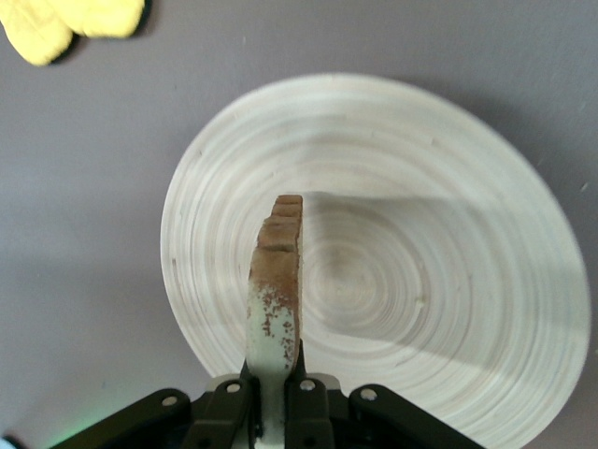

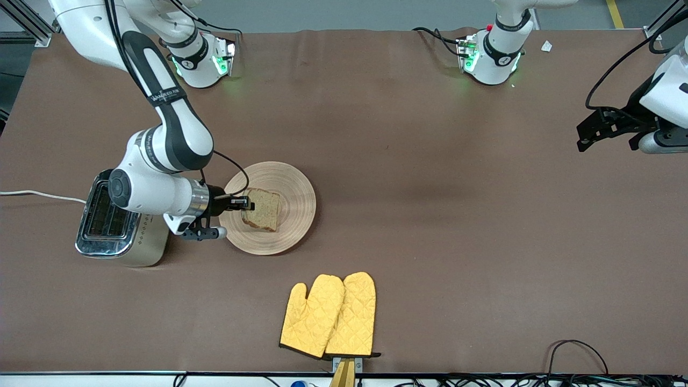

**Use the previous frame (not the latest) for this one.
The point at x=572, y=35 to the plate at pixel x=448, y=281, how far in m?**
0.152 m.

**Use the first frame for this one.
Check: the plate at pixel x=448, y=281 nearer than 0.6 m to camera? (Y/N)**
Y.

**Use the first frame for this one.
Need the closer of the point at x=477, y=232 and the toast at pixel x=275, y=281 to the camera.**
The toast at pixel x=275, y=281.

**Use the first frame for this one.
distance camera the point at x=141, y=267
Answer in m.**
0.397 m.

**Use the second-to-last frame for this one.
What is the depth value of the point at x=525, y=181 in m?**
0.186 m.

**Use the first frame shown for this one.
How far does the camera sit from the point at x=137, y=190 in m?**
0.364 m.

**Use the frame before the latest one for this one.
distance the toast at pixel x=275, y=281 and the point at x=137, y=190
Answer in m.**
0.300 m.

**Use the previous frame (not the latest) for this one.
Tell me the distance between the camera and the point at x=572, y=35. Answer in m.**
0.189 m.

